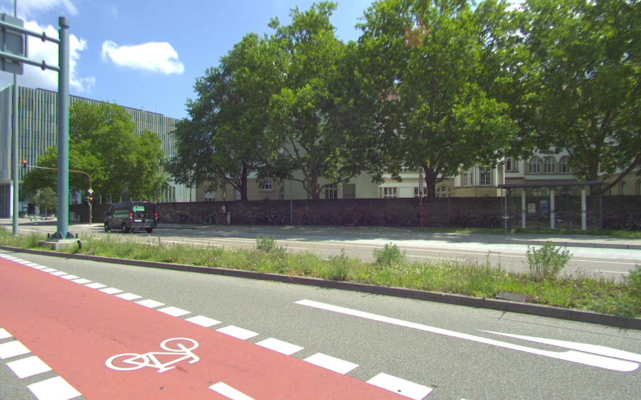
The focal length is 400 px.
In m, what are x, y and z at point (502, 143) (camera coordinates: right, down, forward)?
(10.13, -3.05, 22.67)

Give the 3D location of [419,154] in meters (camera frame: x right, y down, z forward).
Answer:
(6.21, -2.78, 25.50)

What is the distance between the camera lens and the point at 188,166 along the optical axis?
37365mm

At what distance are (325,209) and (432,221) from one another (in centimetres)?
868

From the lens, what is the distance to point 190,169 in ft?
122

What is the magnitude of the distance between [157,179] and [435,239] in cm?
4760

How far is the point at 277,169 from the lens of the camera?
37.1 metres

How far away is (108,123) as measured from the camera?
5417 cm

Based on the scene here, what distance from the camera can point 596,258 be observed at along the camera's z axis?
13199 millimetres

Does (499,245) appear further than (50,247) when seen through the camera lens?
Yes

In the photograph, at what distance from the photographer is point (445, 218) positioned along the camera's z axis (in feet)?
99.3

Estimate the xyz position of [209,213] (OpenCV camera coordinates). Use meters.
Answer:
(-11.21, 1.36, 39.79)

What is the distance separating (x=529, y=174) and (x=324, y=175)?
3938cm

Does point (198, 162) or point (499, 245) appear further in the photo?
point (198, 162)

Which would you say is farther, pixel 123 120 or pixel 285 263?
pixel 123 120

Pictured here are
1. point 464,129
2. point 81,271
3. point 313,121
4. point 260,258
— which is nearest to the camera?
point 260,258

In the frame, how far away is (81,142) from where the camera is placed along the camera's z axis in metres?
54.8

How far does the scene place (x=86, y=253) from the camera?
1137 centimetres

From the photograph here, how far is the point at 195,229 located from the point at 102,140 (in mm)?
29819

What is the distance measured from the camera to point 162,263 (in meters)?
9.26

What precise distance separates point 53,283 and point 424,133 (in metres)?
23.1

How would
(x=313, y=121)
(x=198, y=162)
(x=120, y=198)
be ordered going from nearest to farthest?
(x=313, y=121) → (x=198, y=162) → (x=120, y=198)

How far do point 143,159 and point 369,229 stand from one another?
115 ft
